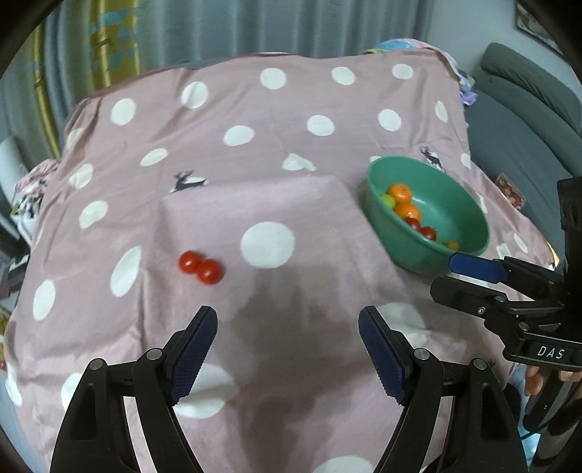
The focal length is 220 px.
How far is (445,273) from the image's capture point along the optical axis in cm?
24.1

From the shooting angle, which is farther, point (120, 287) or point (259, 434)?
point (120, 287)

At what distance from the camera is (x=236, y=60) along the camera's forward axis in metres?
0.405

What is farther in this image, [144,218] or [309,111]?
[309,111]

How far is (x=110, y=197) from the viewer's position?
320mm

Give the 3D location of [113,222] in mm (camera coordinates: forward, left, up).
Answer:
(281, 286, 42)

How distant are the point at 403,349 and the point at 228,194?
290mm

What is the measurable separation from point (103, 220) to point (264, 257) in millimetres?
293

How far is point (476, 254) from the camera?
0.198m

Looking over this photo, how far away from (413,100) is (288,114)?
0.364 metres

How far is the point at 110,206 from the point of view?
30.6cm

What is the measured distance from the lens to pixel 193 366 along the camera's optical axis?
0.078 m

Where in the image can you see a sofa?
(524, 120)

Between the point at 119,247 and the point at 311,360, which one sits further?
the point at 119,247

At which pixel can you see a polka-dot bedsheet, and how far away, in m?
[254, 145], 0.432 m

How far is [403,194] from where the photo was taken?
322mm

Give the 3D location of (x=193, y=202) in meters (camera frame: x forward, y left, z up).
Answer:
(0.292, 0.135, 0.065)

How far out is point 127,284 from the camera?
20.7cm

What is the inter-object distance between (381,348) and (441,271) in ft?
0.699
